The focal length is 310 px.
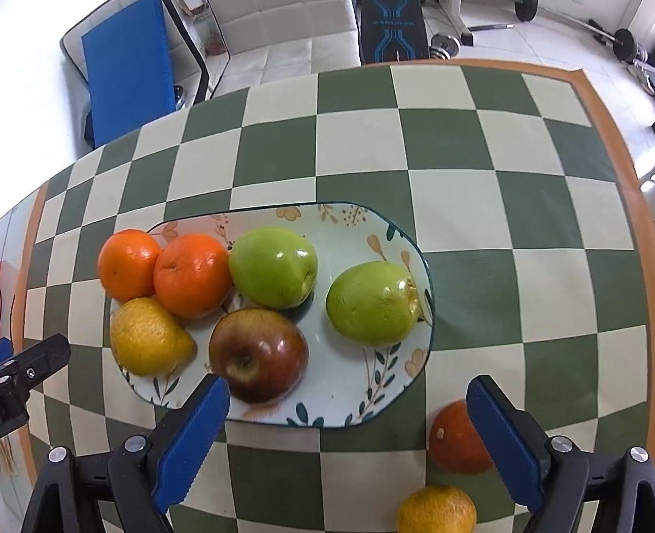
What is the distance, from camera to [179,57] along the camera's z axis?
0.710m

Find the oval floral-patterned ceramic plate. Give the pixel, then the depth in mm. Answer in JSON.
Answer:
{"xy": [379, 387], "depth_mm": 190}

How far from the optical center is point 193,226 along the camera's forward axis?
0.242 meters

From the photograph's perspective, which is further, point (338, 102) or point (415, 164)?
point (338, 102)

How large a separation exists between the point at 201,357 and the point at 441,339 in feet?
0.606

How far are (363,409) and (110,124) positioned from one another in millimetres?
955

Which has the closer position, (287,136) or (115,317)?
(115,317)

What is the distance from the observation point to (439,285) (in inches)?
8.63

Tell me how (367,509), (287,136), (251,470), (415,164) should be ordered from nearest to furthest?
(367,509)
(251,470)
(415,164)
(287,136)

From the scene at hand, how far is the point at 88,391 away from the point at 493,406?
0.372 metres

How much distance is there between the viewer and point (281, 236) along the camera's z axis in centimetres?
19.2

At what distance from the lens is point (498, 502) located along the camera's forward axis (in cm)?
16.3

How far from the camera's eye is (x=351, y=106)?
276 mm

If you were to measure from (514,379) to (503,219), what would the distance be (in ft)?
0.416

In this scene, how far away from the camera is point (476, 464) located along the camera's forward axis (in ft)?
0.469

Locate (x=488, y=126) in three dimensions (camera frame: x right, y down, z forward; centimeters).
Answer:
(15.0, -13.7, 24.8)

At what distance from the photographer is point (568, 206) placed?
0.705 feet

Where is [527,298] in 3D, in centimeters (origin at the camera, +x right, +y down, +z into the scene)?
(15.3, 2.2, 20.4)

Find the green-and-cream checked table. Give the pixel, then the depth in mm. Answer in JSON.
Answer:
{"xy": [475, 190], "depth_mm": 233}
